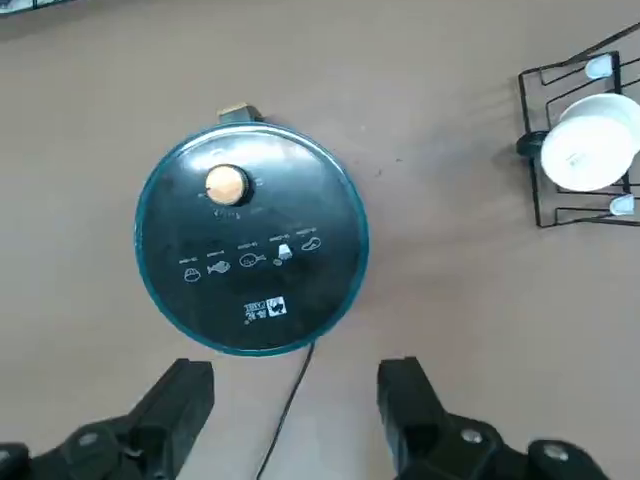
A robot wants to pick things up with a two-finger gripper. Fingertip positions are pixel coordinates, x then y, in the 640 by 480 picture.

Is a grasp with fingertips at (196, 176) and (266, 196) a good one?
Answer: Yes

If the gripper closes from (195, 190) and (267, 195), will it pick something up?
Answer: Yes

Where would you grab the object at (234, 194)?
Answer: [[230, 217], [232, 153]]

